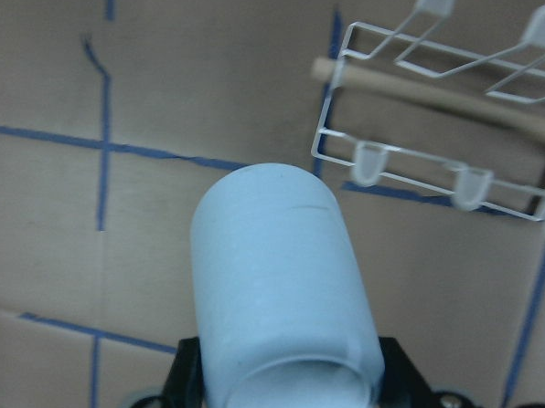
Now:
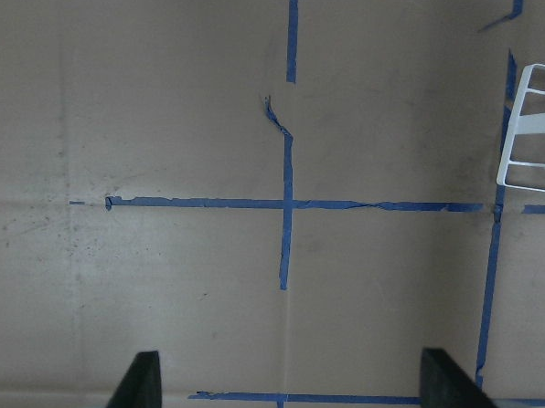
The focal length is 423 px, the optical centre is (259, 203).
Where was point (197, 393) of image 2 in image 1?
[25, 314]
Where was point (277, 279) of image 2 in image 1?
[95, 219]
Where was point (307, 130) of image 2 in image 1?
[125, 73]
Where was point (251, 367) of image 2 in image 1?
[69, 298]
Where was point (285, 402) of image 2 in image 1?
[102, 339]
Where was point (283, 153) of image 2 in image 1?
[102, 94]
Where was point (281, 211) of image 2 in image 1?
[98, 151]
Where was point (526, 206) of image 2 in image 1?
[345, 182]
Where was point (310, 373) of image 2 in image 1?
[122, 314]
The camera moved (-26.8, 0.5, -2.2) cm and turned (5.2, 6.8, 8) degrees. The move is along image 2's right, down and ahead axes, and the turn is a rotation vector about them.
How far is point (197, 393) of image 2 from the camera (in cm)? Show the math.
In image 1: (25, 314)
Lens distortion: small
With the camera's turn undone = (25, 314) rotated by (-5.2, -6.8, -8) degrees = (-32, 406)
Shift in x = -32 − 197 = -229 px
Pixels from centre = -32 − 259 = -291 px
Depth = (focal length × move right − pixels from centre × move ahead) ÷ shift = (423 × (-26.8) − (-291) × (-2.2)) ÷ (-229) = (-11336.4 − 640.2) ÷ (-229) = -11976.6 ÷ (-229) = 52.3 cm
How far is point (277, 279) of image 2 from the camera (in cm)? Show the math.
In image 1: (95, 219)
Lens distortion: small
With the camera's turn undone = (95, 219) rotated by (-5.2, -6.8, -8) degrees = (39, 288)
Shift in x = 39 − 277 = -238 px
Pixels from centre = 39 − 259 = -220 px
Depth = (focal length × move right − pixels from centre × move ahead) ÷ shift = (423 × (-26.8) − (-220) × (-2.2)) ÷ (-238) = (-11336.4 − 484) ÷ (-238) = -11820.4 ÷ (-238) = 49.7 cm
